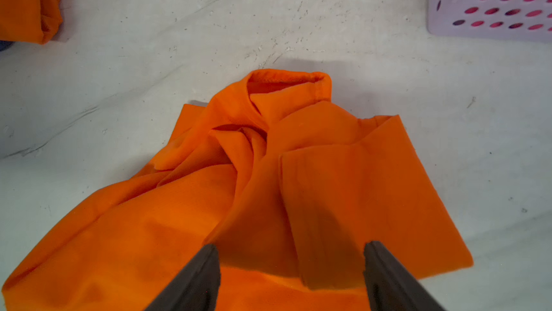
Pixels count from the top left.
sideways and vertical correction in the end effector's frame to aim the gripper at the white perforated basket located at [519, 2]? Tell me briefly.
Move 6.5 in to the right and 3.8 in up.
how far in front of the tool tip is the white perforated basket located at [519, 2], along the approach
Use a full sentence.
Along the tool axis, the white perforated basket located at [519, 2] sits beyond the tool tip by 4.6 in.
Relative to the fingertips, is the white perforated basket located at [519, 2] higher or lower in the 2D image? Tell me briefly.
The white perforated basket located at [519, 2] is higher in the 2D image.
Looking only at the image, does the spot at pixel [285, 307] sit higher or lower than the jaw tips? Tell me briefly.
In the image, the spot at pixel [285, 307] appears lower than the jaw tips.
